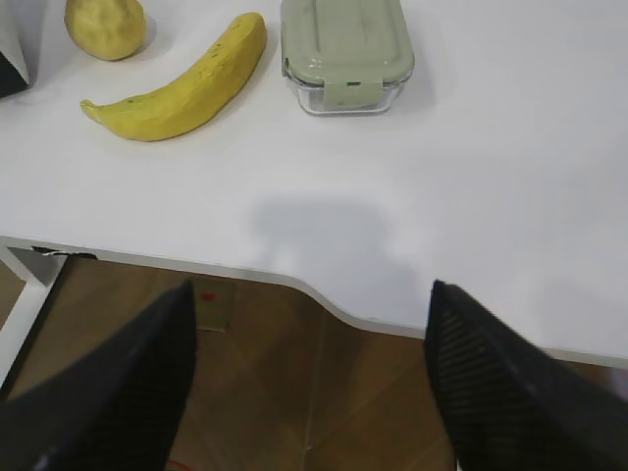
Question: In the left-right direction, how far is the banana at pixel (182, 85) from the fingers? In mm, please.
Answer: left 99 mm

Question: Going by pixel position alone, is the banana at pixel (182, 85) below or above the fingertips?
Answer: above

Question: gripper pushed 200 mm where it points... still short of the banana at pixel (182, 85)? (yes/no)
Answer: yes

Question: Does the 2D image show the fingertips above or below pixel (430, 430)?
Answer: above

